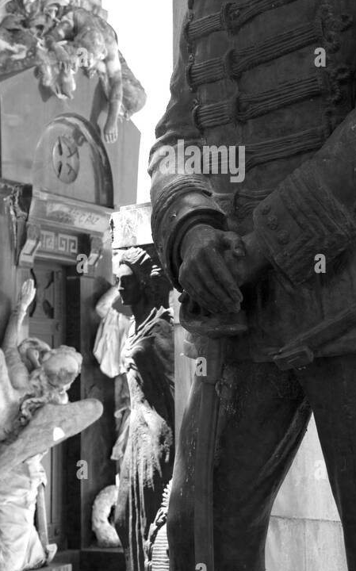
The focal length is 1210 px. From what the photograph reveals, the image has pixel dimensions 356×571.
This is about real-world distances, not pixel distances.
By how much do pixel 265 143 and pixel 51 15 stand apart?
11.0m

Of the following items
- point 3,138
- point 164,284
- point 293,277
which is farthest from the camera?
point 3,138

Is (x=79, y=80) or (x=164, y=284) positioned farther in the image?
(x=79, y=80)

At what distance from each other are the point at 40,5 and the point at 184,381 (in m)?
9.15

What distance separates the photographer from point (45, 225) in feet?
41.5

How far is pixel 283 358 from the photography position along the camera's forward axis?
2.70 m

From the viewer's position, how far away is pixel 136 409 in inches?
355

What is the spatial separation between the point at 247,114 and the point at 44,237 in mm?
9885

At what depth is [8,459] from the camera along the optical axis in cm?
1117

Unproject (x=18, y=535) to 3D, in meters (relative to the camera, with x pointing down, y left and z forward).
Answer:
(2.20, 1.40, 10.90)

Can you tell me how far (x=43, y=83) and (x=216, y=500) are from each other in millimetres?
10096

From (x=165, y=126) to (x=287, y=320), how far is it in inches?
28.8

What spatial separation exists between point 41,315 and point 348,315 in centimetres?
1069

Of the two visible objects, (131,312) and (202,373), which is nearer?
(202,373)

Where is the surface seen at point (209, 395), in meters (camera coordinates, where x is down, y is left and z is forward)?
(0.26, -0.08, 2.90)

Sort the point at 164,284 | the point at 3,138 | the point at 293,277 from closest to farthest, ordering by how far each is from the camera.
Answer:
the point at 293,277 → the point at 164,284 → the point at 3,138

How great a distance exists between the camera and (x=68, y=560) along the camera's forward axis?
1298 cm

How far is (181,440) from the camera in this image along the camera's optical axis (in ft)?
9.85

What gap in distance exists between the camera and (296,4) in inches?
111

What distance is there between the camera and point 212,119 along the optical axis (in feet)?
9.91

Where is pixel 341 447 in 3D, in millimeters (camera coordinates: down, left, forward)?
(357, -361, 2704)

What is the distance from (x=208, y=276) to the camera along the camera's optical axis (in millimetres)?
2667

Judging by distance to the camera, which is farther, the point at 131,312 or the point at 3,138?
the point at 3,138
